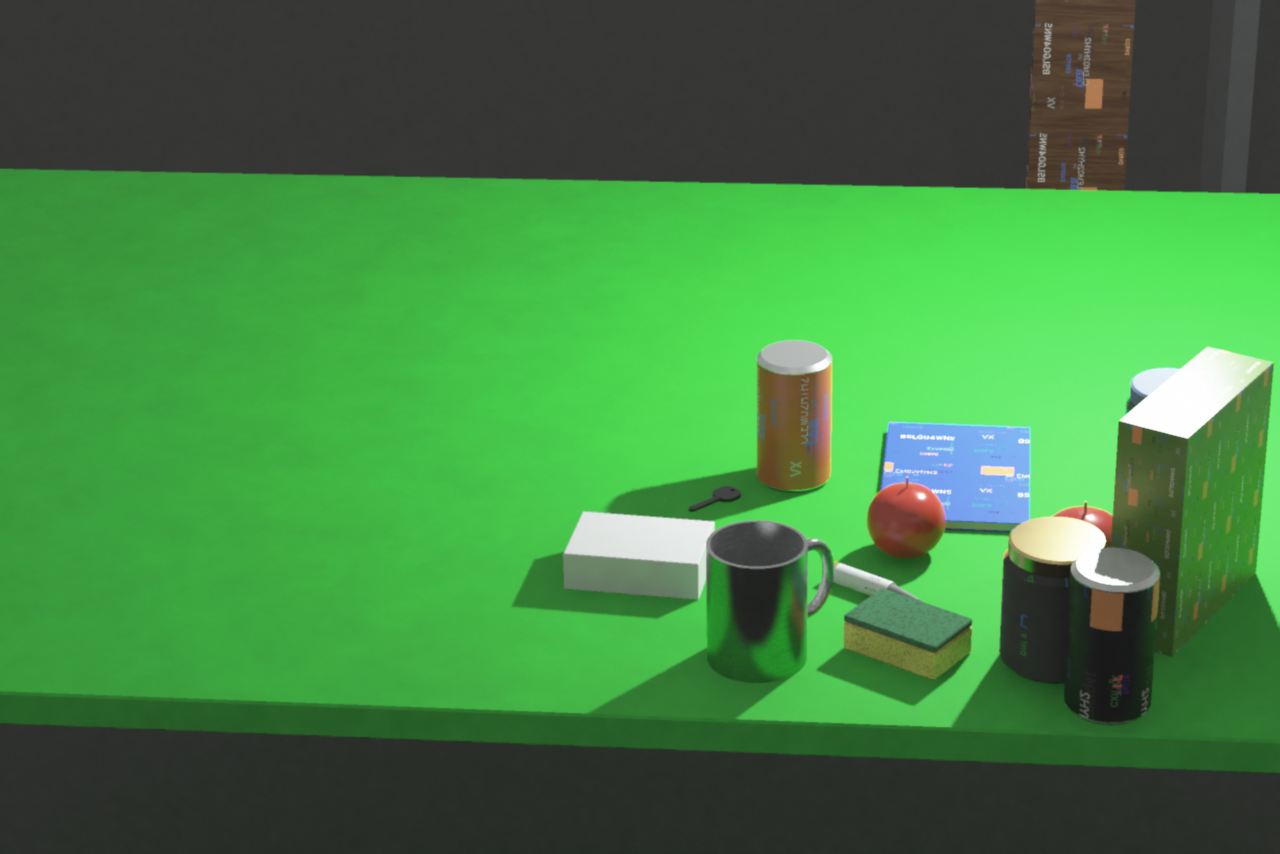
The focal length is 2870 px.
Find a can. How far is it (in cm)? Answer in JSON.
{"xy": [793, 416], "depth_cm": 249.5}
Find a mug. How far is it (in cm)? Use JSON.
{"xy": [761, 599], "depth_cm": 221.0}
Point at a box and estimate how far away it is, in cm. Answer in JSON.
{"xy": [637, 555], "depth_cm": 236.3}
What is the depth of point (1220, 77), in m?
4.420
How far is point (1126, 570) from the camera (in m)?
2.143
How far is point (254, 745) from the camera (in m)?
3.561
